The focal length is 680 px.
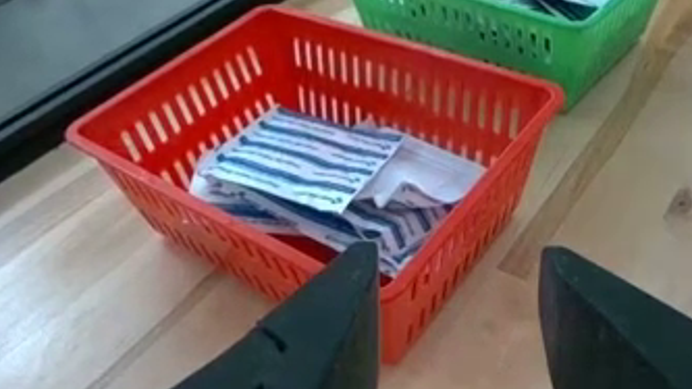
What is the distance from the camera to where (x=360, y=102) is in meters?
0.301

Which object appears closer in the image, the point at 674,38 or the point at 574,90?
the point at 574,90

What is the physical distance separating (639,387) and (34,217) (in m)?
0.299

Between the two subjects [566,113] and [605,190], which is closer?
[605,190]

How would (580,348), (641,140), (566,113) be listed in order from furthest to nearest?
(566,113) → (641,140) → (580,348)

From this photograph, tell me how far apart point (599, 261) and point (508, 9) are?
0.118 meters

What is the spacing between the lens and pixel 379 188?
250 mm

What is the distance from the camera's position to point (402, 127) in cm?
29.3

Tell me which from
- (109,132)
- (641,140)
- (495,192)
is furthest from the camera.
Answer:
(641,140)

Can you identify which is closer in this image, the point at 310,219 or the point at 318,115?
the point at 310,219

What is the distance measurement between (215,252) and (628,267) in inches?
6.13

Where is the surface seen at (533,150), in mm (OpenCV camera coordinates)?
(69, -16, 241)

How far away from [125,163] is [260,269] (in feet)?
0.205

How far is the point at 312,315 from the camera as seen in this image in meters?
0.081

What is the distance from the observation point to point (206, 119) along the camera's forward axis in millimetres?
298

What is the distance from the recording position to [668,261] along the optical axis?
0.808 ft

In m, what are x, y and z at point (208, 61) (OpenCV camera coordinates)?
(-0.059, -0.058, 0.294)

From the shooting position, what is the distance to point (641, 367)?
2.75 inches

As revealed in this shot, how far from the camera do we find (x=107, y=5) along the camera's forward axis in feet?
7.859

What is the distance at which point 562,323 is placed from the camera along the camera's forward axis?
93mm

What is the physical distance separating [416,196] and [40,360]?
0.149 meters

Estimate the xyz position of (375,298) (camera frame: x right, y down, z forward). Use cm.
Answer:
(0.4, 1.5, 9.9)

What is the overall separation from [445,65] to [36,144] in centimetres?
21.1
